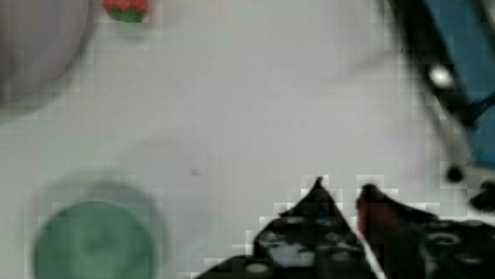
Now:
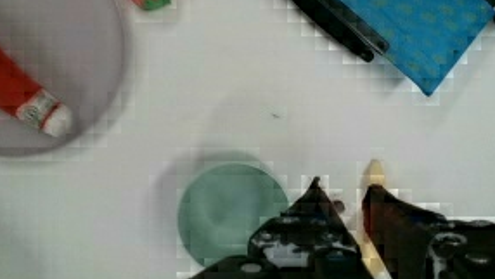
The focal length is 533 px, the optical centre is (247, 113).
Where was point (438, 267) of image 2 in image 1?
on the gripper
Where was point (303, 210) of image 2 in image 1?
on the gripper
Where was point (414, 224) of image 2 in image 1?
on the gripper
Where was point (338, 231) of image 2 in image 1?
on the gripper
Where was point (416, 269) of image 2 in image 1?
on the gripper
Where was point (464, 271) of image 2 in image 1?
on the gripper
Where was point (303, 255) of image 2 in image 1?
on the gripper
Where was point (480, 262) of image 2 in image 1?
on the gripper
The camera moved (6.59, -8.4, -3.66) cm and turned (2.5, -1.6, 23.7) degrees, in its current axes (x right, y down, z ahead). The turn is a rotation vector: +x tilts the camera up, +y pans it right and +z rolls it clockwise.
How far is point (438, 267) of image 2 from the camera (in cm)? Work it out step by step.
In image 1: it moves with the camera, so can't triangulate
Depth ≈ 11.6 cm
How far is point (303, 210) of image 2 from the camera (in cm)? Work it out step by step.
In image 1: it moves with the camera, so can't triangulate
Depth ≈ 14.4 cm
